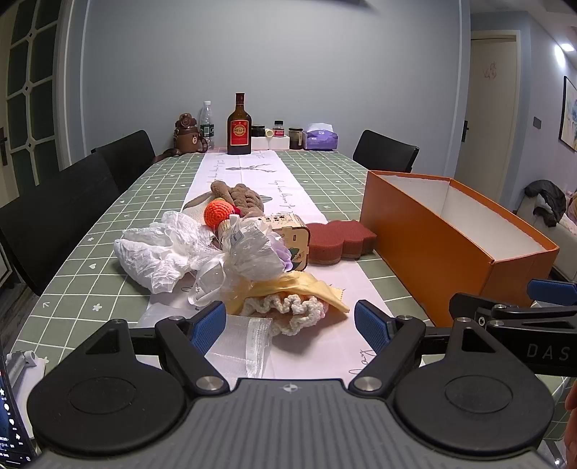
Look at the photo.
Ranking the spot at pixel column 247, row 90 and the spot at pixel column 496, row 144 by distance from the camera, which comes out farther?
the spot at pixel column 496, row 144
Please tell me the depth of the spot at pixel column 438, row 131 as seen from the camera.
132.3 cm
distance camera the spot at pixel column 184, row 360
6.9 cm
From the spot at pixel column 502, row 156, how far is the spot at pixel column 496, row 144?
14.7 cm
From where this photo was taken, how far away is the spot at pixel column 205, row 148?
105.7 cm
